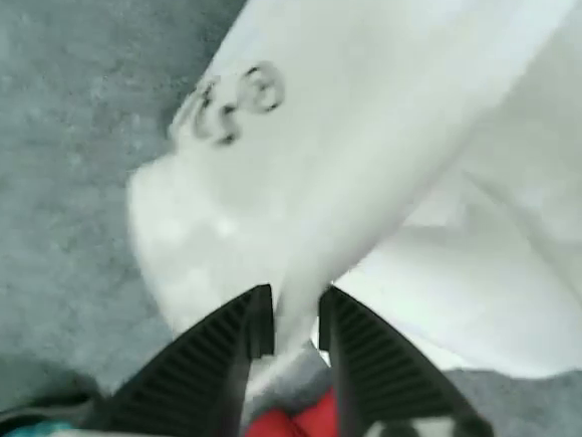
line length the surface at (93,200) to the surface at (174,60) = 2.5 inches.
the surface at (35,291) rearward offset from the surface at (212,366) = 4.1 inches.
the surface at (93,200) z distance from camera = 7.2 inches.
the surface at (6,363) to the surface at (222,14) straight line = 7.3 inches.
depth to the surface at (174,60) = 6.5 inches.
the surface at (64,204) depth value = 7.3 inches.
